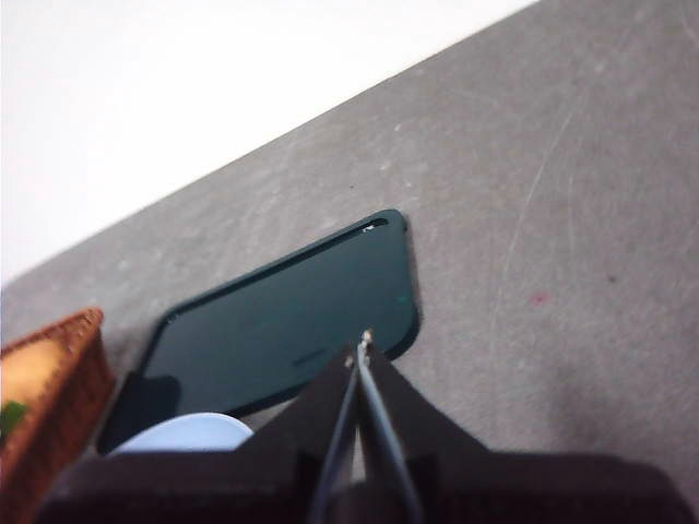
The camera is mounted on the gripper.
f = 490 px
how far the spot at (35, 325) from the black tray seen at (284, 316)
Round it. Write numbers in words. fifty centimetres
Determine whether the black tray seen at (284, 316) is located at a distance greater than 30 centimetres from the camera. yes
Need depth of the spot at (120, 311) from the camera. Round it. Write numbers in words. fifty-seven centimetres
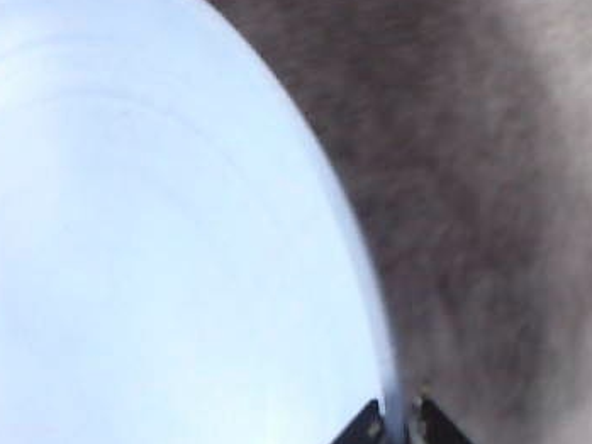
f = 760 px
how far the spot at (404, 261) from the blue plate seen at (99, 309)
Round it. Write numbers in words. seven centimetres
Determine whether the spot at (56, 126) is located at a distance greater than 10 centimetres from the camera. yes
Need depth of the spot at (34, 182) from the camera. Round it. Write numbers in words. nineteen centimetres
